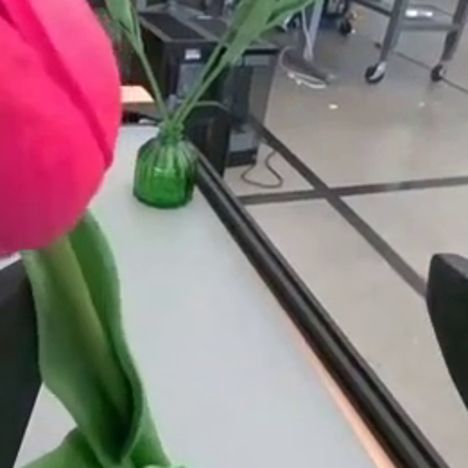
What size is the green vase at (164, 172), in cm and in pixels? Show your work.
Physical size ≈ 7.9 cm
Opposite edges: (161, 207), (169, 131)
Apparent size = √((169 - 161)² + (207 - 131)²) = 76 px
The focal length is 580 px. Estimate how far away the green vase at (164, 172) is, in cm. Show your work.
Depth = focal length × physical size / apparent size = 580 × 7.9 / 76 = 60.3 cm
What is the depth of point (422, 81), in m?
3.967
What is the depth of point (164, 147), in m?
0.591
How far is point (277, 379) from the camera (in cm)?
42.6
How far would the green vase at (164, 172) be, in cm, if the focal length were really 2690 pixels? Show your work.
Depth = focal length × physical size / apparent size = 2690 × 7.9 / 76 = 279.6 cm
